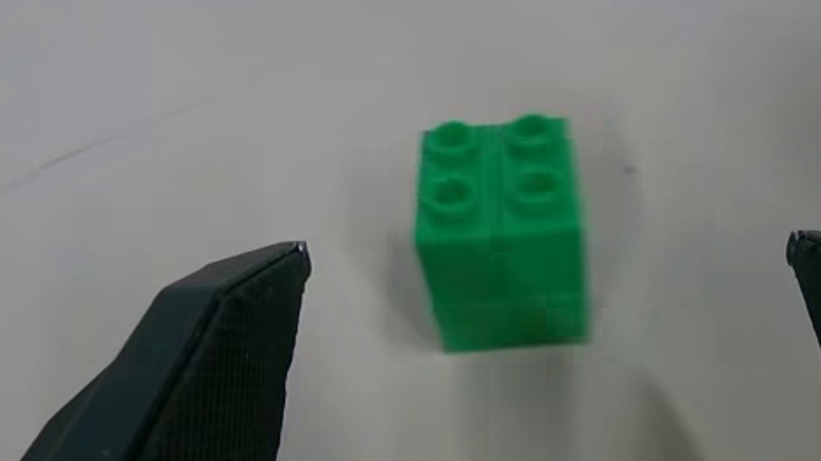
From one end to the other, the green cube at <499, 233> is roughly 4.7 cm.
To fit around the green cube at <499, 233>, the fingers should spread 3.0 cm.
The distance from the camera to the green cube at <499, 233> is 12.6 cm.
